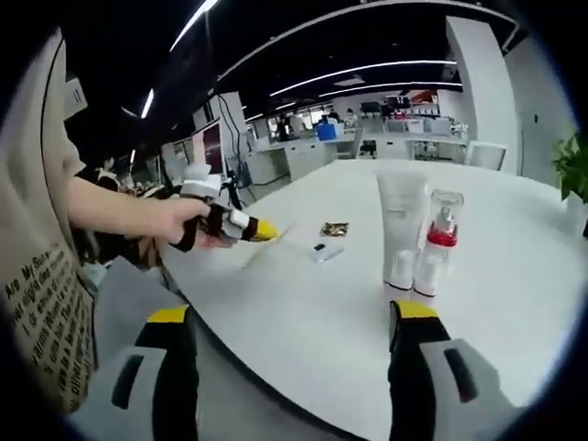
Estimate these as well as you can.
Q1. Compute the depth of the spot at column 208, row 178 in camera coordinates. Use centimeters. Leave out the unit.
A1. 30.9

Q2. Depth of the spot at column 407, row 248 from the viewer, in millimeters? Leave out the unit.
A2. 200

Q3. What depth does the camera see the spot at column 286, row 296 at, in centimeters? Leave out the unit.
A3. 31.5

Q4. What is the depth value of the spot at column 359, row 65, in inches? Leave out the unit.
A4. 129.2

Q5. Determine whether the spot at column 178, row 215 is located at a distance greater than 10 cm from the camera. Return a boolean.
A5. true

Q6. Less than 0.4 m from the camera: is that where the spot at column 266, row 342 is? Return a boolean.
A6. true

